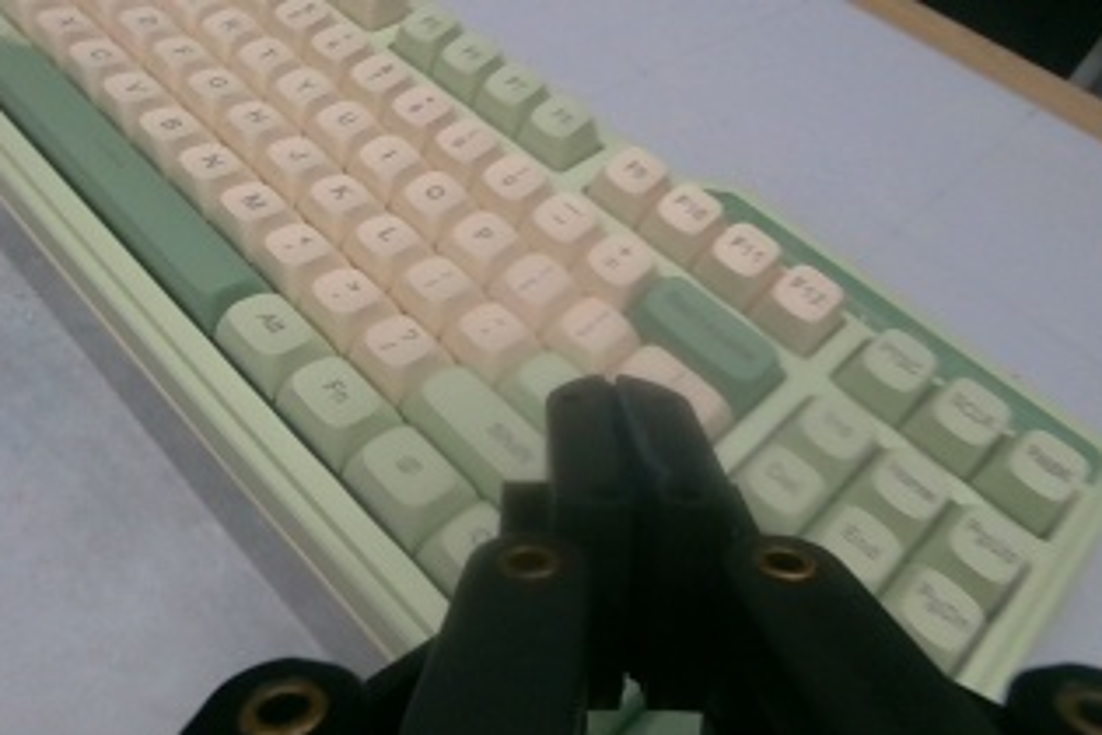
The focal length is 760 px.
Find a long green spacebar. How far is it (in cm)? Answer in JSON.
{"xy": [180, 250], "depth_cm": 17.5}
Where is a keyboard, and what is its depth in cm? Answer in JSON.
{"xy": [372, 243], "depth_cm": 18.3}
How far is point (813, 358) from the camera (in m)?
0.186
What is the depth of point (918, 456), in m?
0.164
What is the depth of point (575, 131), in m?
0.211
